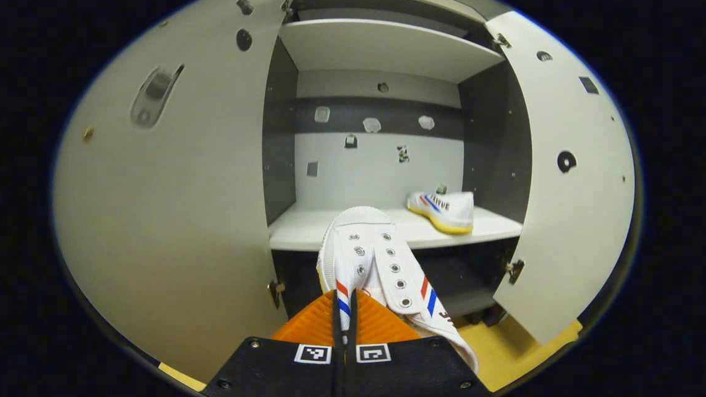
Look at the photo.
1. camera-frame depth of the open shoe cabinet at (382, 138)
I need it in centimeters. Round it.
About 50 centimeters.
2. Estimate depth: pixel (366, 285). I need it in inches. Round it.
About 6 inches.
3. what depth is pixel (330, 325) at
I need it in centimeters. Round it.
About 9 centimeters.
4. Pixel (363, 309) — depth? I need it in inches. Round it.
About 4 inches.
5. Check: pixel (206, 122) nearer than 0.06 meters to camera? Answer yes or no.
No.
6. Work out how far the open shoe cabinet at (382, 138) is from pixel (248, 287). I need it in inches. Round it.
About 19 inches.
